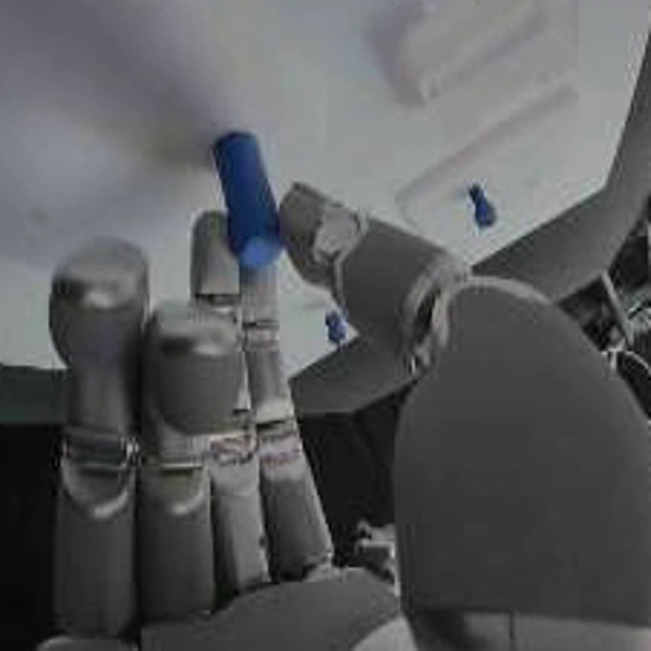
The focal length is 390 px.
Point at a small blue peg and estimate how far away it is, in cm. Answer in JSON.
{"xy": [246, 197], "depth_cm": 11.7}
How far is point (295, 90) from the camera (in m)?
0.13
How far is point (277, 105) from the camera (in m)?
0.13
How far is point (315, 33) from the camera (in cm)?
11.2
